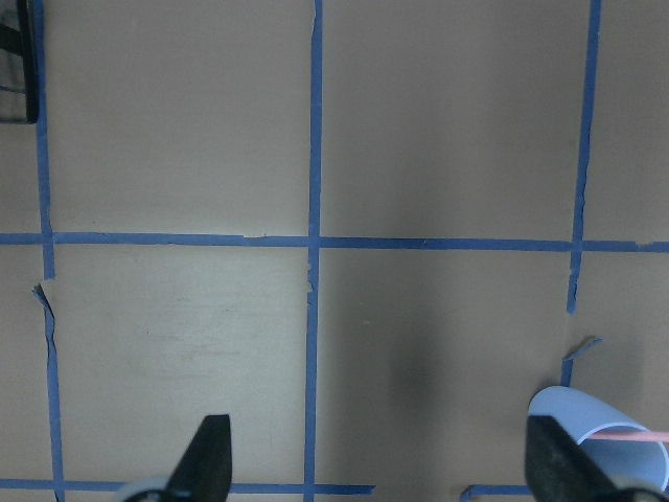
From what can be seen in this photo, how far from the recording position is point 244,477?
469 millimetres

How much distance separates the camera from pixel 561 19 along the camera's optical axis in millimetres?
424

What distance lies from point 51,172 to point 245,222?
7.01 inches

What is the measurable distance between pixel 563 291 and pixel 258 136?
12.38 inches

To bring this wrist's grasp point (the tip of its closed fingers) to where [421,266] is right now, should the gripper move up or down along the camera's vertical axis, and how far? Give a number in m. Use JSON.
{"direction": "up", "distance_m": 0.045}

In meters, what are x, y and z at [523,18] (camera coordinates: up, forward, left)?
(0.206, 0.424, -0.163)

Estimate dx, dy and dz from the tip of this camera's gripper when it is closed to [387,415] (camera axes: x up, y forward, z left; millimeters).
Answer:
(-98, 303, -35)

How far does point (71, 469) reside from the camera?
1.528ft

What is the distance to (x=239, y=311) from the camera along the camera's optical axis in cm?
45.1

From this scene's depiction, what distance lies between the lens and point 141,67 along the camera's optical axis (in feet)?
1.395

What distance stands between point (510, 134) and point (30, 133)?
428mm

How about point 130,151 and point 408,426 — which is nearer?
point 130,151

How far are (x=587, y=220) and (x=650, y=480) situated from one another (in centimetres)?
21.9

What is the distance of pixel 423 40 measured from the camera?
42.5cm

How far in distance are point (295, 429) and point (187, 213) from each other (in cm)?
22.7

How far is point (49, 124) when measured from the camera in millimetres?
430

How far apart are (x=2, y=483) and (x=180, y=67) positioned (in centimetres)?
43.2

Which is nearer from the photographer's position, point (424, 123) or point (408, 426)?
point (424, 123)

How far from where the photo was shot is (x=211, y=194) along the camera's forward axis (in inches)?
17.25

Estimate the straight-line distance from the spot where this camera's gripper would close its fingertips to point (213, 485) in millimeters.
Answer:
56

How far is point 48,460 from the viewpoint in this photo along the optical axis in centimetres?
46.5

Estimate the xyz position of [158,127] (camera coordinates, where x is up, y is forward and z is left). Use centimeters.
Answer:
(11.2, 43.1, 15.9)

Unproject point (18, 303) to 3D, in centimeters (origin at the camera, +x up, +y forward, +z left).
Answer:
(-4.7, 44.7, 29.5)

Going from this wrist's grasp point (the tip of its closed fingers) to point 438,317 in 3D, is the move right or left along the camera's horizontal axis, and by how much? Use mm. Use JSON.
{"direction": "right", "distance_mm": 82}
